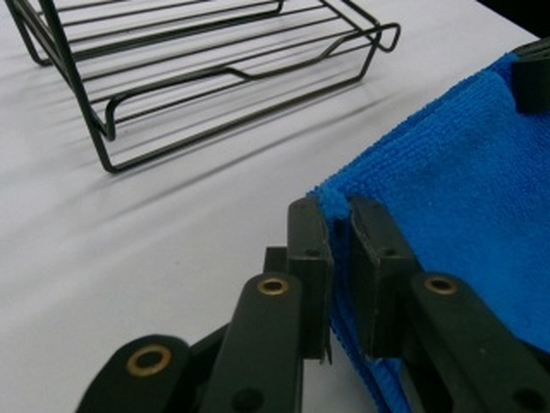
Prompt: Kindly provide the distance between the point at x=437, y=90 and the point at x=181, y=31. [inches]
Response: 8.2

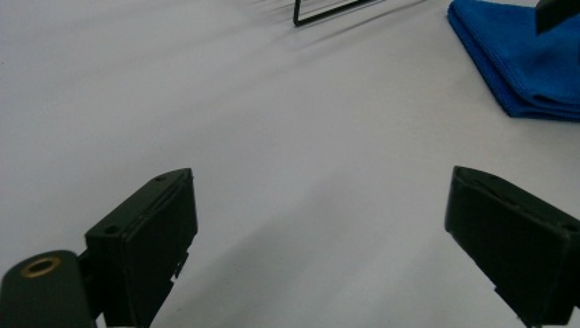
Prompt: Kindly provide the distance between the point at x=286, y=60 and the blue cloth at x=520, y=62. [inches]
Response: 7.6

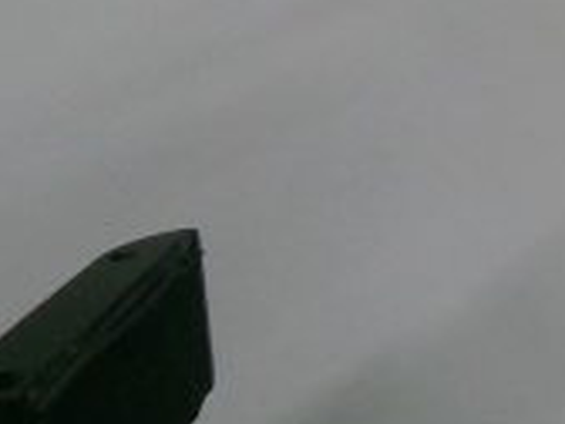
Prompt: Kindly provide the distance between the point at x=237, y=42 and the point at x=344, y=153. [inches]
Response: 1.8

